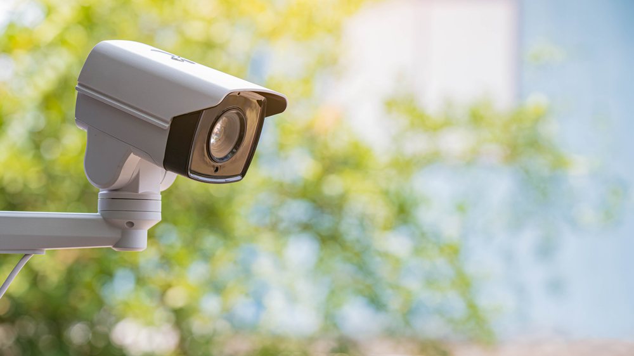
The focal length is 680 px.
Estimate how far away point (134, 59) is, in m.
0.522
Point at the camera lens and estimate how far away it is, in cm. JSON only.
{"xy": [226, 135], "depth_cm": 54.0}
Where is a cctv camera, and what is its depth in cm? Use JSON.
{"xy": [167, 116], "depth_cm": 50.0}
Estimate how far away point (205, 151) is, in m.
0.513
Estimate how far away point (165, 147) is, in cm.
50.5
